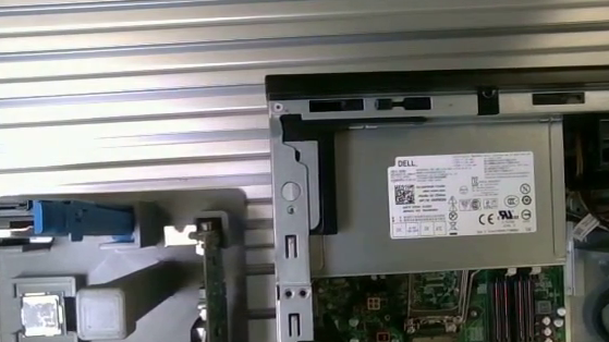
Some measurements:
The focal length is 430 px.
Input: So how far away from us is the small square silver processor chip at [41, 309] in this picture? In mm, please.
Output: The small square silver processor chip at [41, 309] sits about 360 mm away.
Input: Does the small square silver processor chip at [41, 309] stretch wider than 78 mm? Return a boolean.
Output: False
